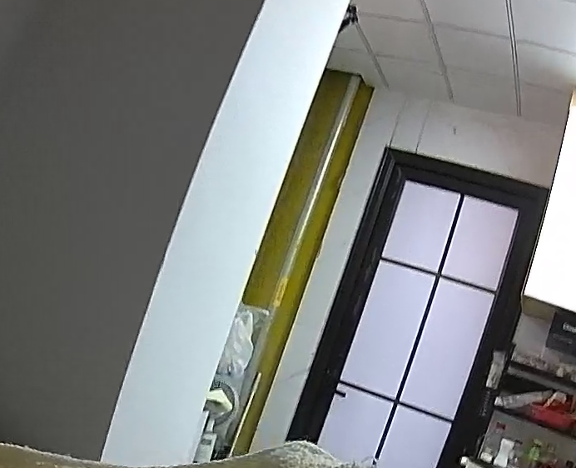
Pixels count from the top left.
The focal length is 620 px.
Comparing pixel x=465, y=116 with pixel x=508, y=64, the nearer to the camera is pixel x=508, y=64.
Relative to the camera, pixel x=548, y=296 sits at a depth of 6.0 feet.
The camera is separated from pixel x=473, y=256 by 7.8 feet.
Between pixel x=418, y=196 and pixel x=135, y=34, the one closer to the camera is pixel x=135, y=34.
Measured point to point, pixel x=508, y=64 and pixel x=135, y=34 are 5.2 feet apart.
